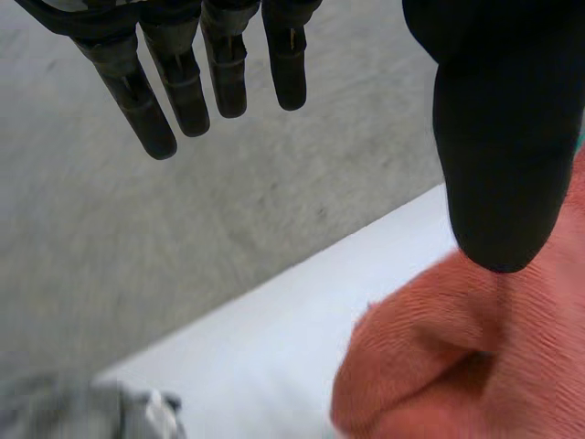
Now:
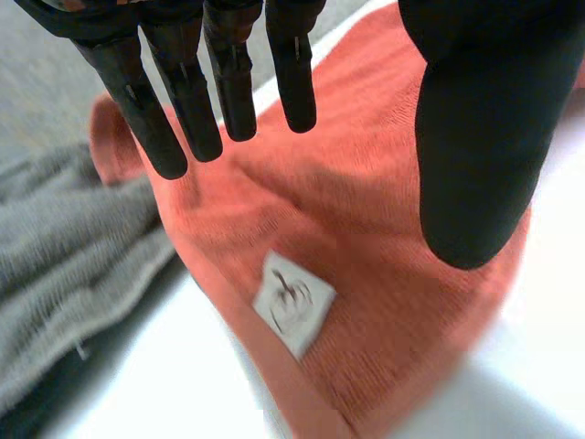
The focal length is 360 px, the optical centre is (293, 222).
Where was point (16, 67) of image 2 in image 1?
[55, 241]
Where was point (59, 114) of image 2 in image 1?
[76, 284]
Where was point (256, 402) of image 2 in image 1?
out of view
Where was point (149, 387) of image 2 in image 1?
out of view
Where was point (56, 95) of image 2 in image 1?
[79, 267]
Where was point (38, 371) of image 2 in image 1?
out of view
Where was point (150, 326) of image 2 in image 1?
out of view
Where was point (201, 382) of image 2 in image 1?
out of view
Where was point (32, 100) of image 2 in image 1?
[56, 269]
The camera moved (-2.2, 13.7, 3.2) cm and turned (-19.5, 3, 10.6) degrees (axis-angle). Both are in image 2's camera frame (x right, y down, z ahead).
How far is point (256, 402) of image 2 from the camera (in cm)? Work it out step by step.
Match in image 1: out of view, so can't triangulate
Depth ~ 17.9 cm
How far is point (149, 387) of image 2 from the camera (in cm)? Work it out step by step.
Match in image 1: out of view, so can't triangulate
Depth ~ 20.7 cm
